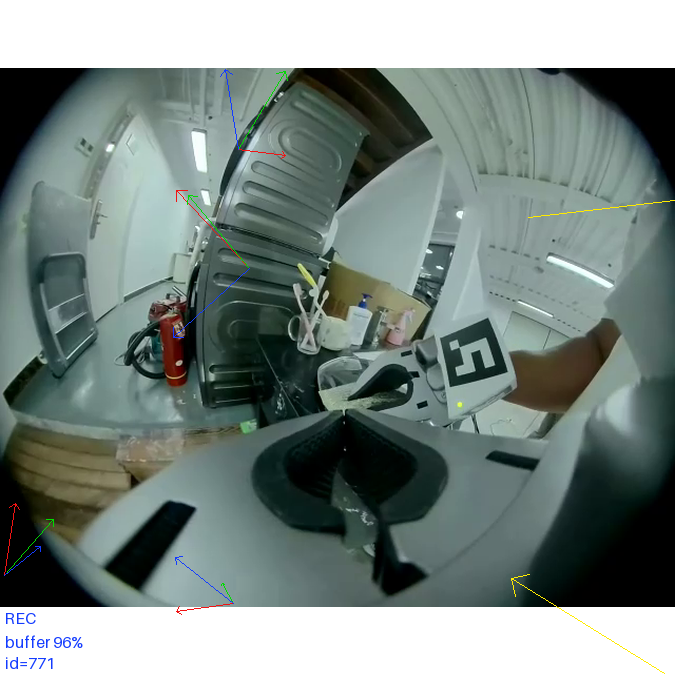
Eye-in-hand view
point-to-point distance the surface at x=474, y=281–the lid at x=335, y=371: 2.43 metres
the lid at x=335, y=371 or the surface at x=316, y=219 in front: the lid at x=335, y=371
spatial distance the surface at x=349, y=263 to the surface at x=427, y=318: 1.20 metres
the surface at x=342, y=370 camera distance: 0.38 metres
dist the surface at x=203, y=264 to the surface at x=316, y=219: 0.50 metres
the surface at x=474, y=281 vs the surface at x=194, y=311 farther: the surface at x=474, y=281
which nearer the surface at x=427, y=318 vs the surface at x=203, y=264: the surface at x=203, y=264
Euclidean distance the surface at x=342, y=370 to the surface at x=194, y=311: 0.63 metres
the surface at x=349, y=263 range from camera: 1.75 metres
